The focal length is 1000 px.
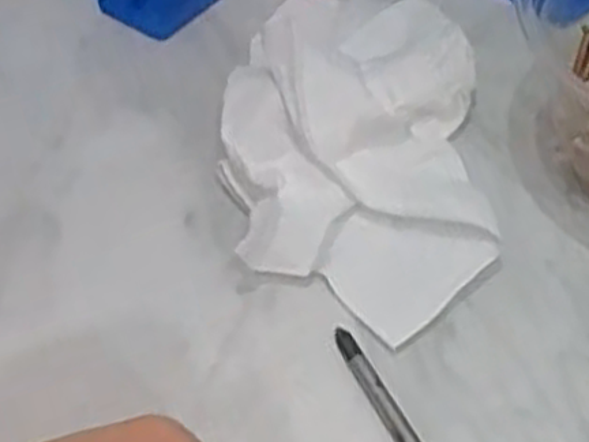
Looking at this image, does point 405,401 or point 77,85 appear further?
point 77,85

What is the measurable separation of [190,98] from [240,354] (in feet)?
0.339

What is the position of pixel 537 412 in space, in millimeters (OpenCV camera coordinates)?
(64, 50, 262)

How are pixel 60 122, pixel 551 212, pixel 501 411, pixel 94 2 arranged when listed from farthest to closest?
pixel 94 2
pixel 60 122
pixel 551 212
pixel 501 411

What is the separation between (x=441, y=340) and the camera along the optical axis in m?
0.277

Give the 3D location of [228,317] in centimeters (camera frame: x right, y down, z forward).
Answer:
(-1.9, 2.7, 29.0)

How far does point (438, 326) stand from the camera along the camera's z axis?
0.916 ft

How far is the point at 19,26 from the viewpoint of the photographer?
0.373m

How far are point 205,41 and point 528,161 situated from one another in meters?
0.128

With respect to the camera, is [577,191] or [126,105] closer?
[577,191]

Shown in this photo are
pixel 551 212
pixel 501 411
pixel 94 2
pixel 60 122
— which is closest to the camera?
pixel 501 411

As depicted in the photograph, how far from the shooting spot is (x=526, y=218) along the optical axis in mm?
302

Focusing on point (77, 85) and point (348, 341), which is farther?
point (77, 85)

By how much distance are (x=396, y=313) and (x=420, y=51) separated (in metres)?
0.094

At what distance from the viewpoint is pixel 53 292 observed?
29.8 centimetres

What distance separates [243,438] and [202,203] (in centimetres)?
8.2

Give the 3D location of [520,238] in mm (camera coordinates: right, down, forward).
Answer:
(68, 5, 296)

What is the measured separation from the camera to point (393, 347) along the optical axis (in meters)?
0.275

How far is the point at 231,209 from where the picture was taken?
0.314 m

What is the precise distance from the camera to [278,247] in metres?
0.288

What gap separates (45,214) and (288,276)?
0.082 meters

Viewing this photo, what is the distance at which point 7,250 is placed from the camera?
309mm

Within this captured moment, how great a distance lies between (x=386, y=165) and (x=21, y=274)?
0.376 ft
